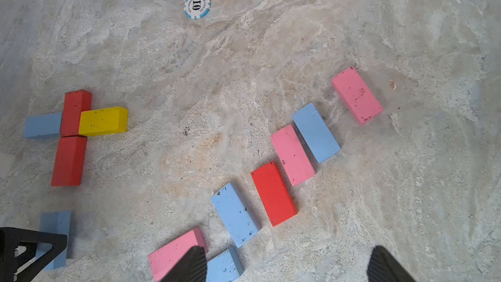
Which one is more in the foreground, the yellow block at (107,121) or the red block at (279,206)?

the red block

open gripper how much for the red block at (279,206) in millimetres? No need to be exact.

29 mm

